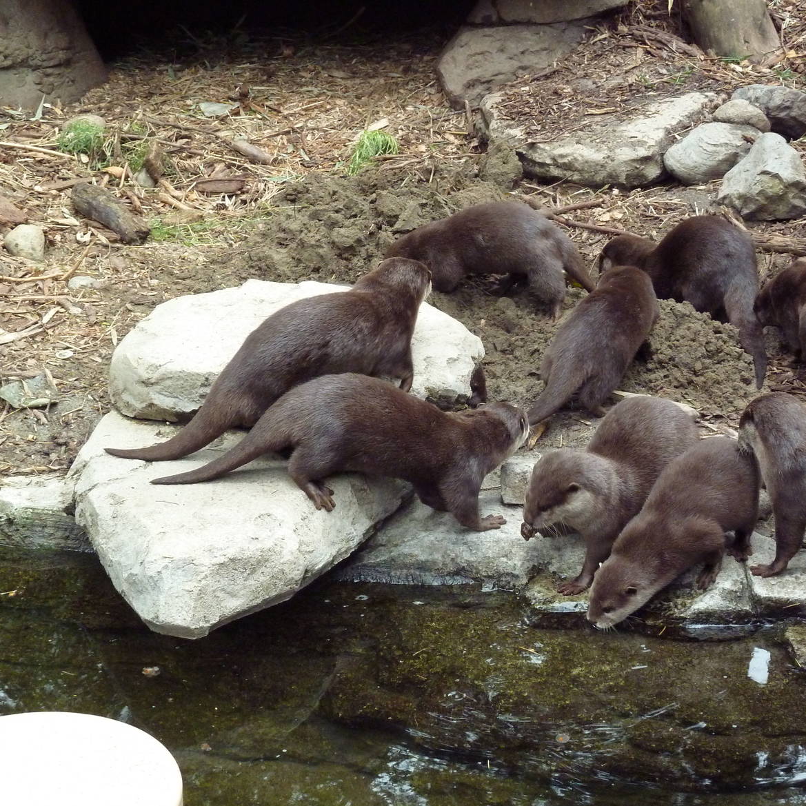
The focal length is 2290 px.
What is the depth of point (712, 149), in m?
5.519
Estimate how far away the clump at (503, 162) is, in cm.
497.0
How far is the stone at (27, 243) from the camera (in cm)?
510.5
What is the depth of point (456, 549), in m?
3.809
